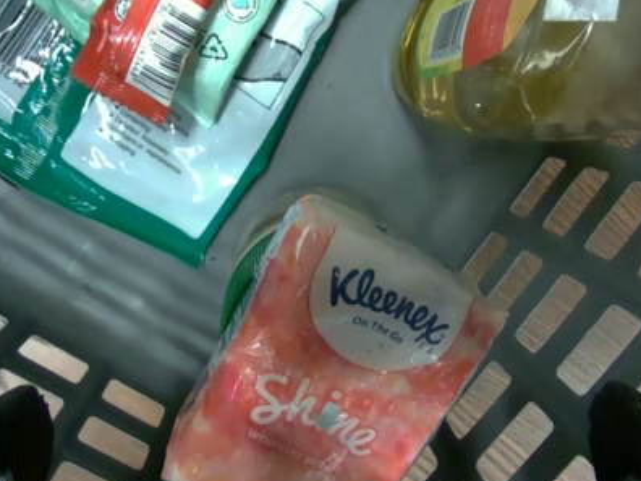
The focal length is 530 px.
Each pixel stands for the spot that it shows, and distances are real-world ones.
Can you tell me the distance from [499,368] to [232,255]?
0.377 feet

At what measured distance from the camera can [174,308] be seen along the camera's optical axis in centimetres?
23.1

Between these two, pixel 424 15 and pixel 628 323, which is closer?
pixel 628 323

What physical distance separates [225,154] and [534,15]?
0.390 ft

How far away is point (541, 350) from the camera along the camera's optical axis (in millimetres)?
167

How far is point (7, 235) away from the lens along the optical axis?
0.714ft

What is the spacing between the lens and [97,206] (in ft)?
0.666

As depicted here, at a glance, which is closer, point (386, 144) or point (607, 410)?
point (607, 410)

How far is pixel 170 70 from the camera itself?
0.164 meters

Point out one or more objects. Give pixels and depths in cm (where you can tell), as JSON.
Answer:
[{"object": "tissue pack", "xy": [347, 365]}, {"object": "basket", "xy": [355, 128], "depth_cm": 21.3}]

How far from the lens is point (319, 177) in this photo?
0.217m

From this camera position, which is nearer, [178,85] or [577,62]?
[577,62]

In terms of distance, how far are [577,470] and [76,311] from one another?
19.5 cm

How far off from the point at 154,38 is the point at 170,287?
109 millimetres

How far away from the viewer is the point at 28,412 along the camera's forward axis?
0.086 meters

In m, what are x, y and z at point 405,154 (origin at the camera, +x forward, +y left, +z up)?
(0.218, -0.035, 0.036)

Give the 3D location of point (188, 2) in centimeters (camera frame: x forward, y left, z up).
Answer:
(15.6, 4.0, 7.2)

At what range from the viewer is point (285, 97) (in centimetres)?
19.4
